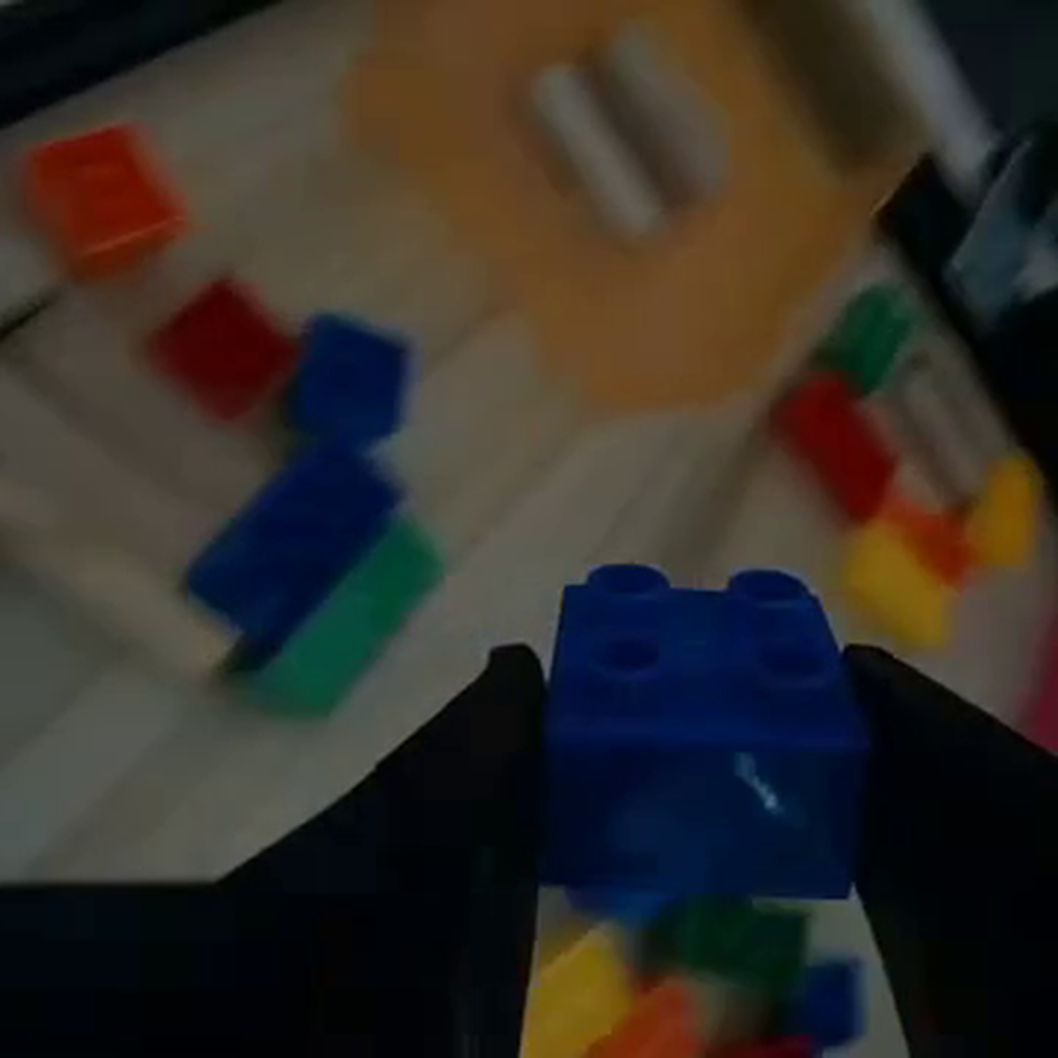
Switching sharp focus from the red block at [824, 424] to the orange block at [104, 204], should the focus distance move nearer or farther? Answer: Nearer
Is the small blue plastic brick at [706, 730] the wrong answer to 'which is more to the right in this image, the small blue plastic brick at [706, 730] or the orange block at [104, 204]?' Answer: No
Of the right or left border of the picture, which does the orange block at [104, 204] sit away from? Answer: Right
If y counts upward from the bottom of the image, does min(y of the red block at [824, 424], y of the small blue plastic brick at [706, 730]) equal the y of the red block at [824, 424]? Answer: No
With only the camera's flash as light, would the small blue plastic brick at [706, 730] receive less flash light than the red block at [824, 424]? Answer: No
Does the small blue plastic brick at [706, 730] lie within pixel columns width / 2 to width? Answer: Yes
